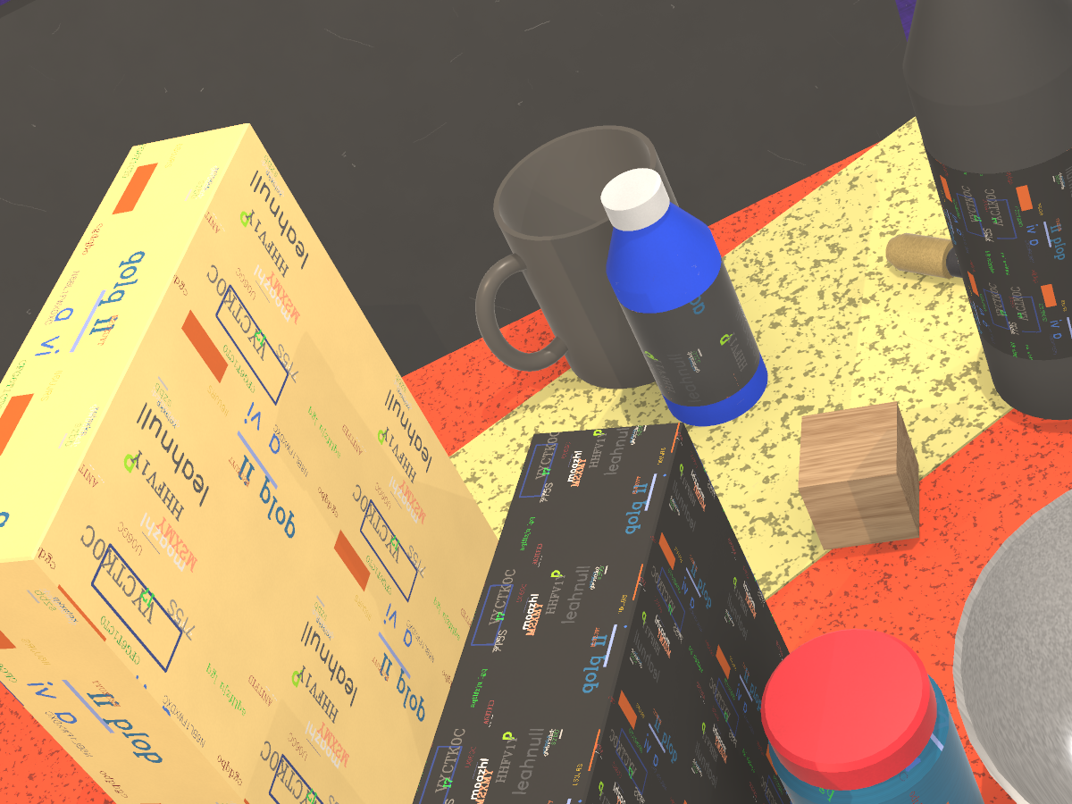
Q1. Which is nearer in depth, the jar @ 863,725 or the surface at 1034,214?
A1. the jar @ 863,725

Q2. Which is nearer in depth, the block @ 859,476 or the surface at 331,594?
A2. the surface at 331,594

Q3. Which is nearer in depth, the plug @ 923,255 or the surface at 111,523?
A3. the surface at 111,523

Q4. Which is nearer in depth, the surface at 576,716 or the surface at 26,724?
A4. the surface at 576,716

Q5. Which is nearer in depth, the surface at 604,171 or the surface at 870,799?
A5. the surface at 870,799

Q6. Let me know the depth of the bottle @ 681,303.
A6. 85.2 centimetres

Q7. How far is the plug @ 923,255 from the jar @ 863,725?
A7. 37.9 centimetres

